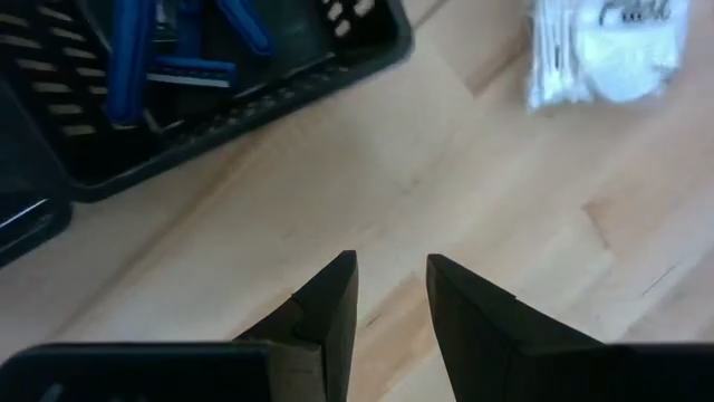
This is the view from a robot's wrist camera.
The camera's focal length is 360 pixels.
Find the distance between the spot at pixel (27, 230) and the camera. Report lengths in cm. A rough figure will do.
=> 15 cm
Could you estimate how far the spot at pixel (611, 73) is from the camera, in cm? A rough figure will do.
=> 16 cm
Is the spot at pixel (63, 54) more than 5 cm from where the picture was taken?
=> yes
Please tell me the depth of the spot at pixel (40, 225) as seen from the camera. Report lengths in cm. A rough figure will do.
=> 15 cm
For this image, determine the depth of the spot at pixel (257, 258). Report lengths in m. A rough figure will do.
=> 0.17 m
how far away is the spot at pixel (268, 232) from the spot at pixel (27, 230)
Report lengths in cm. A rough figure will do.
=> 10 cm
